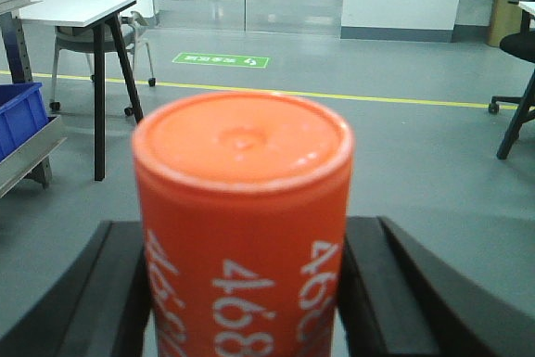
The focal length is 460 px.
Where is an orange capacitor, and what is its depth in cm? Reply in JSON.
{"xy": [243, 222], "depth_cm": 7.2}
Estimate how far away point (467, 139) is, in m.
2.38
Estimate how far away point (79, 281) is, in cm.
8.3
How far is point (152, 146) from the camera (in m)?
0.08
